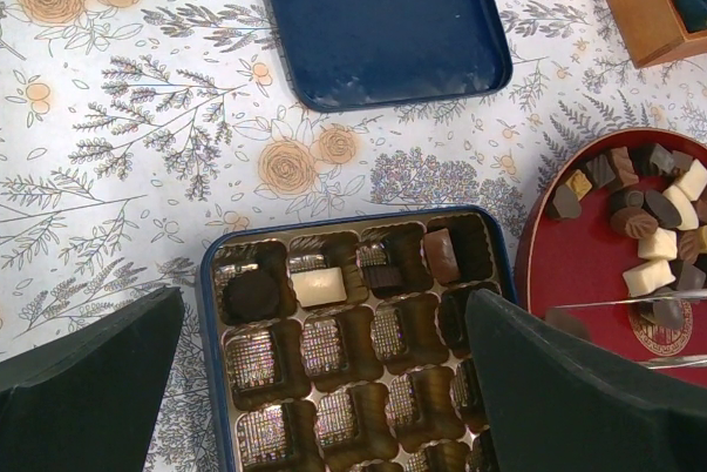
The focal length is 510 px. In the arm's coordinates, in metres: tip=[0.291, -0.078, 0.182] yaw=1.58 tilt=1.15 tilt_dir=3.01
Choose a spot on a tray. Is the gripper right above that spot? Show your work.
Tray: at (386, 13)
Spot straight below the gripper: (251, 327)
Gap right in the image ≈ 0.097 m
Gap up in the image ≈ 0.242 m
Image right, in the arm's axes = (cos(yaw), sin(yaw)) = (cos(1.58), sin(1.58)) = (-0.009, 1.000)
Image up, in the arm's axes = (-sin(yaw), cos(yaw)) = (-1.000, -0.009)
Move = gap right × image right + gap up × image up = 0.097 × (-0.009, 1.000) + 0.242 × (-1.000, -0.009) = (-0.243, 0.095) m
New position = tip + move = (0.291, -0.078) + (-0.243, 0.095) = (0.048, 0.017) m
Distance to move = √((-0.243)² + 0.095²) = 0.261 m
Lined up (within 0.02 m)? 0.261 ≥ 0.02, so no
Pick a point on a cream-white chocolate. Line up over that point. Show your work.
Cream-white chocolate: at (693, 180)
Spot straight below the gripper: (251, 327)
Gap right in the image ≈ 0.378 m
Gap up in the image ≈ 0.136 m
Image right, in the arm's axes = (cos(yaw), sin(yaw)) = (cos(1.58), sin(1.58)) = (-0.009, 1.000)
Image up, in the arm's axes = (-sin(yaw), cos(yaw)) = (-1.000, -0.009)
Move = gap right × image right + gap up × image up = 0.378 × (-0.009, 1.000) + 0.136 × (-1.000, -0.009) = (-0.139, 0.377) m
New position = tip + move = (0.291, -0.078) + (-0.139, 0.377) = (0.152, 0.299) m
Distance to move = √((-0.139)² + 0.377²) = 0.402 m
Lined up already (within 0.02 m)? 0.402 ≥ 0.02, so no
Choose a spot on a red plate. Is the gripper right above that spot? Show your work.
Red plate: at (576, 257)
Spot straight below the gripper: (251, 327)
Gap right in the image ≈ 0.258 m
Gap up in the image ≈ 0.063 m
Image right, in the arm's axes = (cos(yaw), sin(yaw)) = (cos(1.58), sin(1.58)) = (-0.009, 1.000)
Image up, in the arm's axes = (-sin(yaw), cos(yaw)) = (-1.000, -0.009)
Move = gap right × image right + gap up × image up = 0.258 × (-0.009, 1.000) + 0.063 × (-1.000, -0.009) = (-0.065, 0.257) m
New position = tip + move = (0.291, -0.078) + (-0.065, 0.257) = (0.226, 0.179) m
Distance to move = √((-0.065)² + 0.257²) = 0.265 m
Lined up (within 0.02 m)? 0.265 ≥ 0.02, so no
